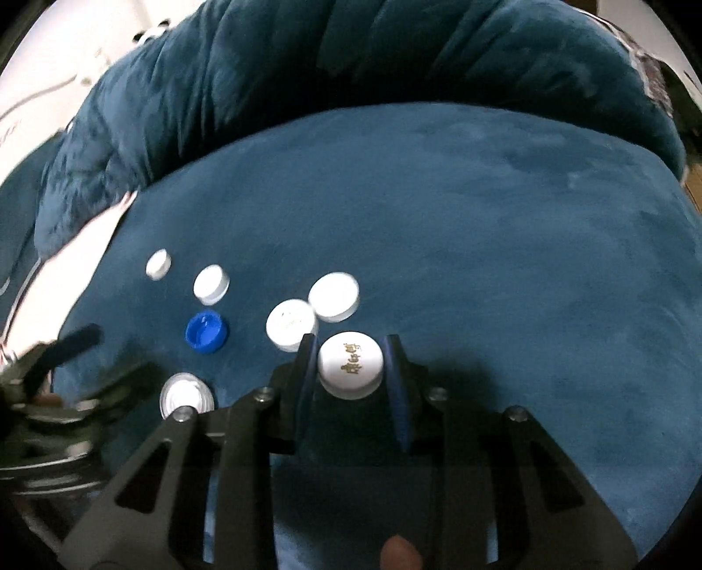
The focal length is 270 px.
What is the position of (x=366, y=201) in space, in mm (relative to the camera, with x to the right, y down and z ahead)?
(16, -67, 223)

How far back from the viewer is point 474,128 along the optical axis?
0.853ft

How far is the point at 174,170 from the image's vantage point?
363 mm

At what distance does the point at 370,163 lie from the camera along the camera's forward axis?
9.90 inches

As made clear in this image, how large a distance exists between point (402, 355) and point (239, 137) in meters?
0.389

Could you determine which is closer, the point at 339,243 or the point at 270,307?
the point at 270,307

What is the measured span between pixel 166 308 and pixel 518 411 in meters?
0.258

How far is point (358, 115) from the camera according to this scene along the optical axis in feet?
1.018

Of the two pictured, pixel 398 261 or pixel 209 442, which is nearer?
pixel 209 442

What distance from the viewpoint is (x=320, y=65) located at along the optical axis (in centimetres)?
25.8

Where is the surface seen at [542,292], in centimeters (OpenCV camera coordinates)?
(13.2, 0.8, 14.8)

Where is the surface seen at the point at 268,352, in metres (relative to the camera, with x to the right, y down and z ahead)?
(-0.051, 0.047, 0.164)

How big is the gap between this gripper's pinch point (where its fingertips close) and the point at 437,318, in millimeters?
61

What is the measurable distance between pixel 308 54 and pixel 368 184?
0.203m

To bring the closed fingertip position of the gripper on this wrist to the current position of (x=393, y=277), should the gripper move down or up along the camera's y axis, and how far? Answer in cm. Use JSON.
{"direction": "up", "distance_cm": 3.8}

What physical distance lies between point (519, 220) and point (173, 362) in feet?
0.971

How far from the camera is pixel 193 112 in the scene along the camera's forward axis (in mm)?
286

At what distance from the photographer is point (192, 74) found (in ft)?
0.806

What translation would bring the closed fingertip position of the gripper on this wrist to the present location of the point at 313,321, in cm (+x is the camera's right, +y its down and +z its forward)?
(-2.1, -1.2, 3.2)

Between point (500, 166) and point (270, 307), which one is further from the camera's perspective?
point (500, 166)

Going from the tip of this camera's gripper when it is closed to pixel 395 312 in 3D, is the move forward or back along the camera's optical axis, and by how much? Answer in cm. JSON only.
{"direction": "forward", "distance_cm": 3.5}

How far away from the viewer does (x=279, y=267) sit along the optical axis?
203 mm

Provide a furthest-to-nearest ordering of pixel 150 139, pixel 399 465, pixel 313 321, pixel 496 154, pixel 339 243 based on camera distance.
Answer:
1. pixel 150 139
2. pixel 496 154
3. pixel 339 243
4. pixel 313 321
5. pixel 399 465

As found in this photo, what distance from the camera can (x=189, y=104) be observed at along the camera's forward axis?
0.898 feet

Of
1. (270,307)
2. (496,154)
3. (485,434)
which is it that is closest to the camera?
(485,434)

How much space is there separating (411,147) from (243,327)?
23.6 cm

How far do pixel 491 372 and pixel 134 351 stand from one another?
27.9cm
